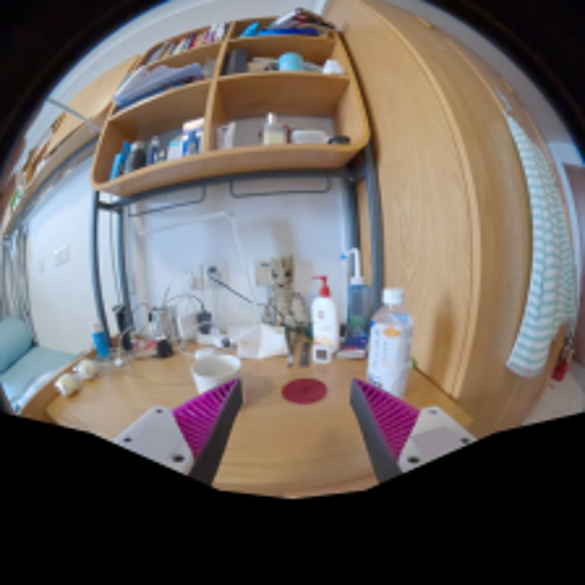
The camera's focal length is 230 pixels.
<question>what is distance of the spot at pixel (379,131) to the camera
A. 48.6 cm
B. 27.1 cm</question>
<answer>A. 48.6 cm</answer>
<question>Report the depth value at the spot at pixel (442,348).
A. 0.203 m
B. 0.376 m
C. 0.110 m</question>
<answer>B. 0.376 m</answer>
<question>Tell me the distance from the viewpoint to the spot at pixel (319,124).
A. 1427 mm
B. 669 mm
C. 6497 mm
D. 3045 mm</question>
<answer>B. 669 mm</answer>
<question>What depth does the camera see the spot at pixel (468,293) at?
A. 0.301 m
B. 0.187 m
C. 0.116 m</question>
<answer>A. 0.301 m</answer>
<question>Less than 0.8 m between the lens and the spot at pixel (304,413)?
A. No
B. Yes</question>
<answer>B. Yes</answer>
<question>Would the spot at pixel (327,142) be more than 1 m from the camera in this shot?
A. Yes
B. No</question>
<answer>B. No</answer>
